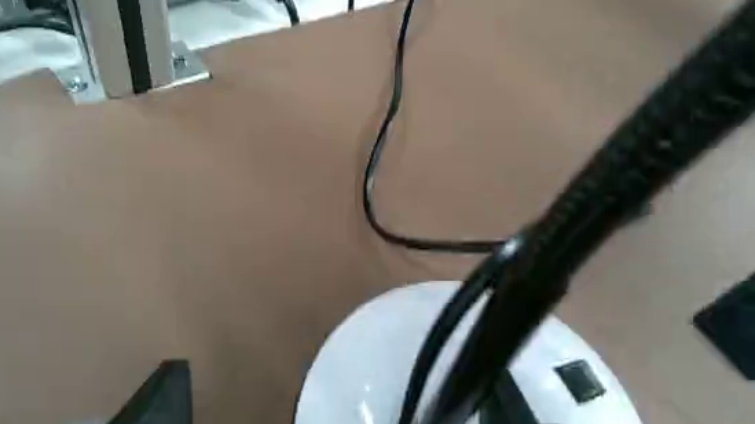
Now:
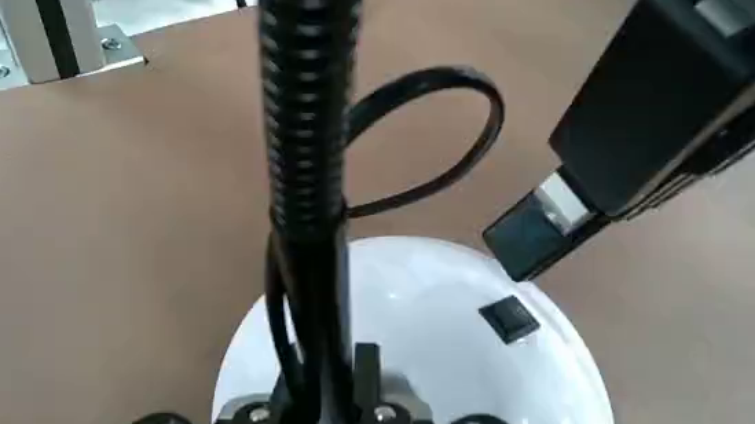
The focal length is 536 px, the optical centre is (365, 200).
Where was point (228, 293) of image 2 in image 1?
[305, 306]
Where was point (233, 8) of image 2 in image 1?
[287, 24]
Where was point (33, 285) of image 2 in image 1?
[124, 293]
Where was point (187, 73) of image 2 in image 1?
[251, 89]
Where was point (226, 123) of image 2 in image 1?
[291, 139]
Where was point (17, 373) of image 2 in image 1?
[116, 377]
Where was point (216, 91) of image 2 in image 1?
[279, 107]
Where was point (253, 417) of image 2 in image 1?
on the gripper
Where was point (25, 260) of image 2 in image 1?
[115, 269]
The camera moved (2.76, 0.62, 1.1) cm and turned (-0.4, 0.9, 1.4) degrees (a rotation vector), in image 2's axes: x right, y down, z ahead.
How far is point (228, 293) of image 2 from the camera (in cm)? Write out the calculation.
Match in image 1: (305, 306)
Lens distortion: small
Without the rotation = (305, 306) rotated by (0.4, -0.9, -1.4) degrees = (299, 304)
Parallax in x = 299 - 228 = 71 px
Pixels from centre = 299 - 365 = -66 px
Depth = (focal length · move right - pixels from centre · move ahead) / parallax = (536 · 2.76 - (-66) · 1.1) / 71 = (1479.36 - (-72.6)) / 71 = 1551.96 / 71 = 21.9 cm
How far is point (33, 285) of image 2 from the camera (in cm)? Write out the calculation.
Match in image 1: (124, 293)
Lens distortion: small
Without the rotation = (124, 293) rotated by (0.4, -0.9, -1.4) degrees = (116, 296)
Parallax in x = 116 - 33 = 83 px
Pixels from centre = 116 - 365 = -249 px
Depth = (focal length · move right - pixels from centre · move ahead) / parallax = (536 · 2.76 - (-249) · 1.1) / 83 = (1479.36 - (-273.9)) / 83 = 1753.26 / 83 = 21.1 cm
